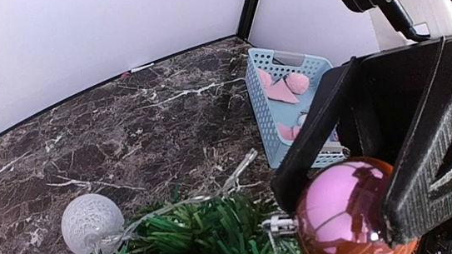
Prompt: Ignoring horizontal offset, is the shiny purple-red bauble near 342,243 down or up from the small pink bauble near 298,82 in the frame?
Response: down

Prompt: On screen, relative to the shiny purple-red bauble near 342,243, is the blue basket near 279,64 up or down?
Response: up

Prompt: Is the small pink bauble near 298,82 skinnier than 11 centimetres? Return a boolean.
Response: true

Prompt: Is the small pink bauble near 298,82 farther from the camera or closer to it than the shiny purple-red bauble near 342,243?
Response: farther

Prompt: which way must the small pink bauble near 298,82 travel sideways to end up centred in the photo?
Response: left

